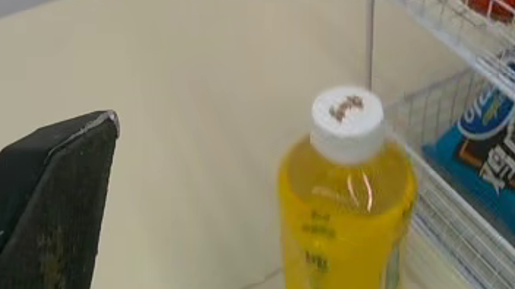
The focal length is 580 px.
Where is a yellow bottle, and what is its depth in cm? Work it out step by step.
Position in the image: (344, 226)
Edge pixels: (280, 206), (407, 226)
Size in pixels = √((407 − 280)² + (226 − 206)²) = 129 px
True size ≈ 5.6 cm
Distance = focal length × true size ÷ size in pixels = 580 × 5.6 ÷ 129 = 25.2 cm
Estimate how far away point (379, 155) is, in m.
0.239
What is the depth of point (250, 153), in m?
0.420
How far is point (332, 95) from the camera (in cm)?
23.8
